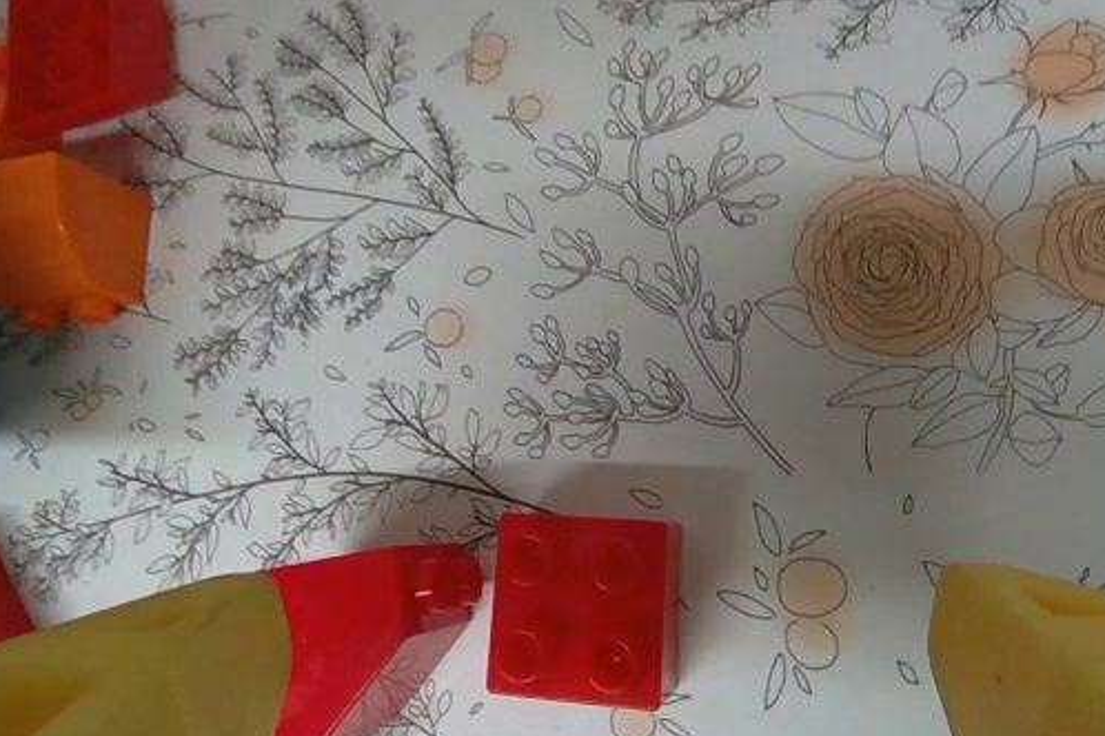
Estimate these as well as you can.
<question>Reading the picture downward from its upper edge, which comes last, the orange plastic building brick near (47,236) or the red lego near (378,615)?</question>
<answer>the red lego</answer>
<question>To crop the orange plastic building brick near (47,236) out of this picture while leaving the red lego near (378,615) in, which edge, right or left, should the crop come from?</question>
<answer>left</answer>
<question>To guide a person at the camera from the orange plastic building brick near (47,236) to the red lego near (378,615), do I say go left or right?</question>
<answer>right</answer>
